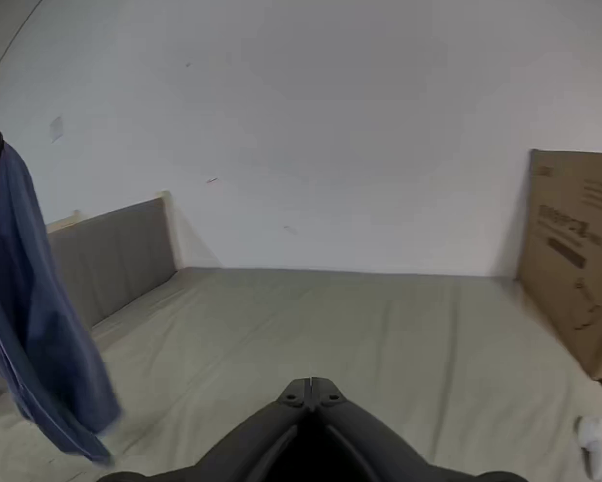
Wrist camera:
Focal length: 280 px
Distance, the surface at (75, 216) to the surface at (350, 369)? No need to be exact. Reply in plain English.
It comes to 202 cm.
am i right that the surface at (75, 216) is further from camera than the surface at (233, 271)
yep
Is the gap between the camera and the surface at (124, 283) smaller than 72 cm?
nope
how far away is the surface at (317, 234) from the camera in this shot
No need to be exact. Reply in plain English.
It's 107 cm away.
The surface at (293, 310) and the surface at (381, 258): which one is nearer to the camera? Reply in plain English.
I'd say the surface at (293, 310).
